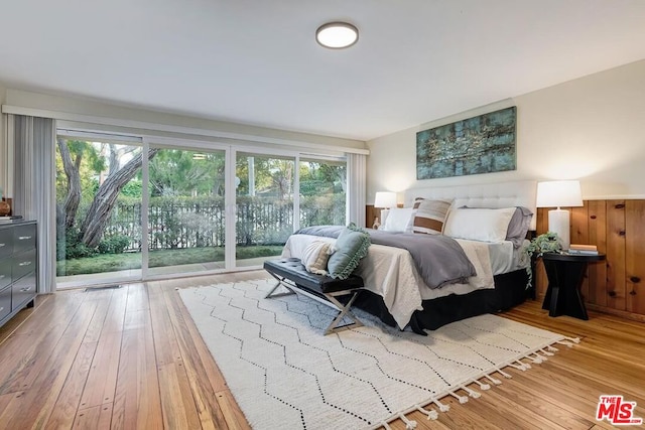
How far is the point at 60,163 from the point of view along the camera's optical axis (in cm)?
398

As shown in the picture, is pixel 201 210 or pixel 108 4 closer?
pixel 108 4

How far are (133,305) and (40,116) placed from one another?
247cm

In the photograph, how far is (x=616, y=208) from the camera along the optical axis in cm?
288

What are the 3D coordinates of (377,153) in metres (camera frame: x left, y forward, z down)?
(-1.05, 5.85, -1.17)

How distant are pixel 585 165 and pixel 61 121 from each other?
19.4 feet

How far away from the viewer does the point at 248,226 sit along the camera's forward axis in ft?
16.7

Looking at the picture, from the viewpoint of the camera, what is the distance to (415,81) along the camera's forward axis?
3.26m

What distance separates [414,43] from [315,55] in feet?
2.74

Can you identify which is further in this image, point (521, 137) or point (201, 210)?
point (201, 210)

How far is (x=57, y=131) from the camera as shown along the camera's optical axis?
12.7 feet

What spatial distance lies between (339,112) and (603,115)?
9.42 ft

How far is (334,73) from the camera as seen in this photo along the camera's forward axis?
3.05 meters

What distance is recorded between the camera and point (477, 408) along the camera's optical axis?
5.10ft

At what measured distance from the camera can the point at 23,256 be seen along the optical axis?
2.92 m

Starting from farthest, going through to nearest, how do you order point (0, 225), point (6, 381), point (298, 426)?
1. point (0, 225)
2. point (6, 381)
3. point (298, 426)

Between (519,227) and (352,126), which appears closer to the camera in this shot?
(519,227)

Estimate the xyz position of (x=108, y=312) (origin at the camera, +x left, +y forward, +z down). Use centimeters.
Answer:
(208, 298, 95)

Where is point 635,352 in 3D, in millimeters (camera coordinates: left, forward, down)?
(-2174, 2135, 959)

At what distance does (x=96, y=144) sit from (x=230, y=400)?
411 centimetres

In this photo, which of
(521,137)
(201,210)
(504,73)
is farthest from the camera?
(201,210)

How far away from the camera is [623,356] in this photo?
208 centimetres

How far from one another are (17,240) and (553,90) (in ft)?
18.3
